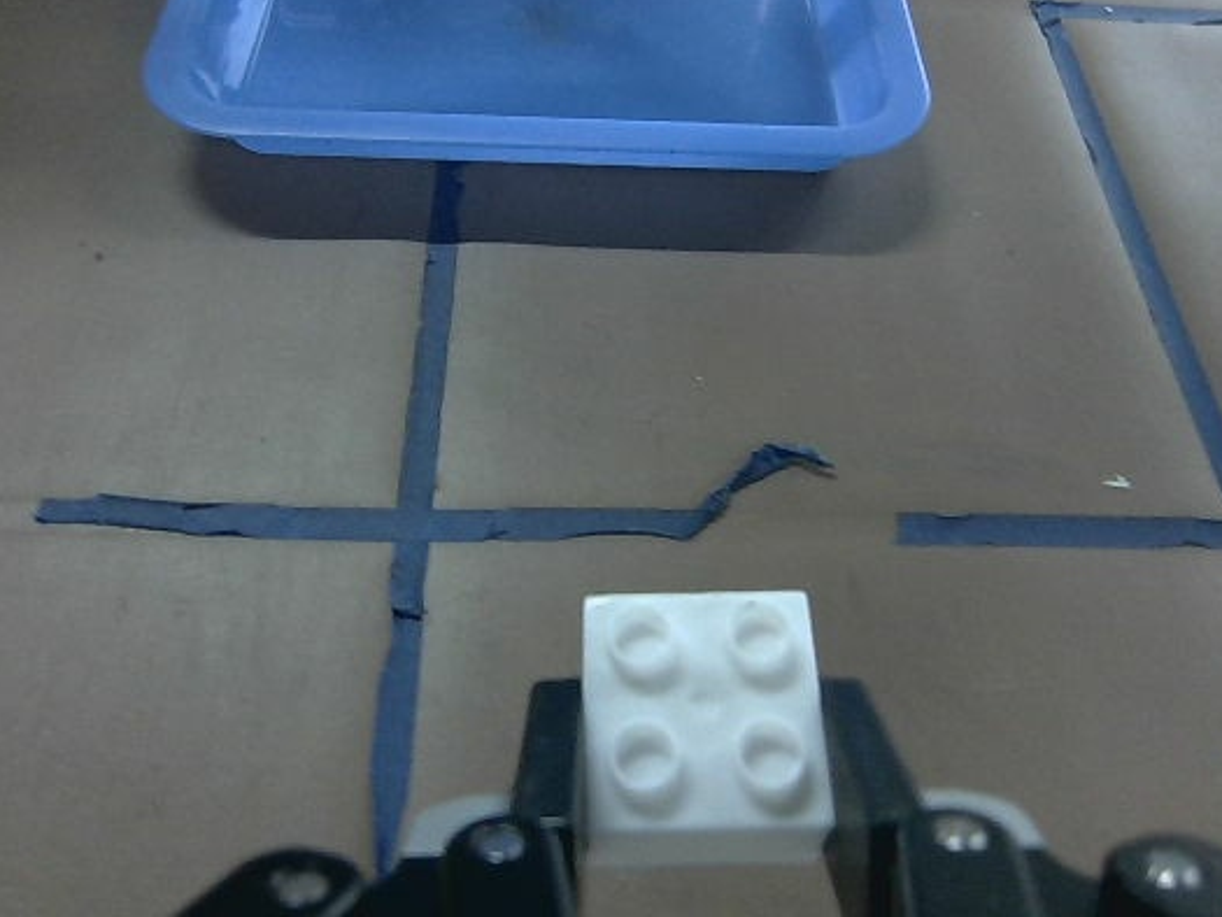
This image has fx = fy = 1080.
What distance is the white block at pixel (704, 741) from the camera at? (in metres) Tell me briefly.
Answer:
Estimated at 0.140 m.
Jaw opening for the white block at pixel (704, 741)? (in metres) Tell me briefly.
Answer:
0.031 m
